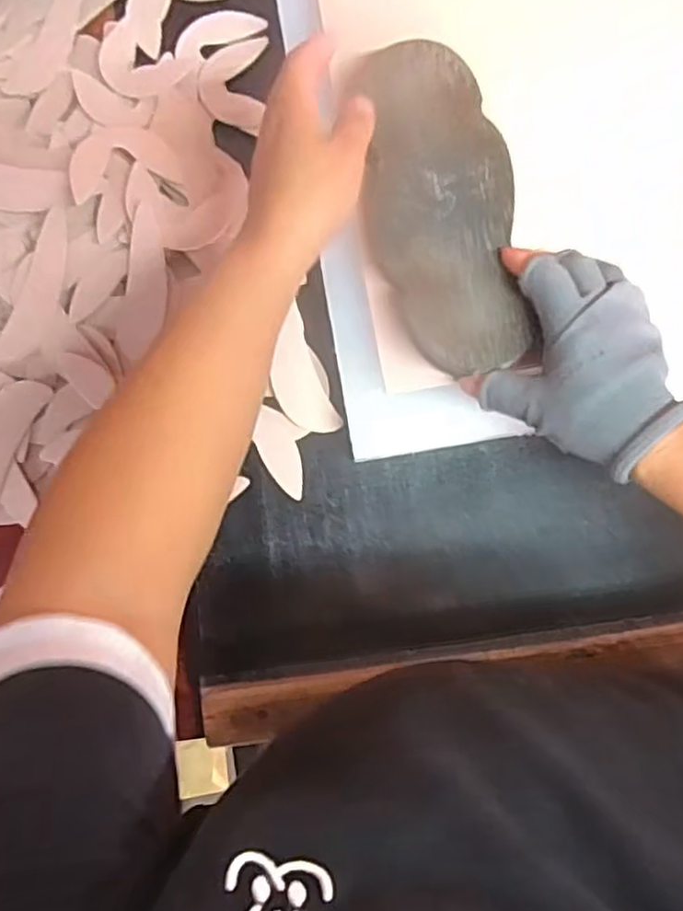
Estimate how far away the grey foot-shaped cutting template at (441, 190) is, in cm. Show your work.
Edges: (411, 40), (466, 377)
Actual span ~ 20.7 cm
Span in the image = sqrt((466 - 411)**2 + (377 - 40)**2) = 341 px
Focal length ~ 700 px
Distance = focal length * actual span / span in the image = 700 * 20.7 / 341 = 42.5 cm
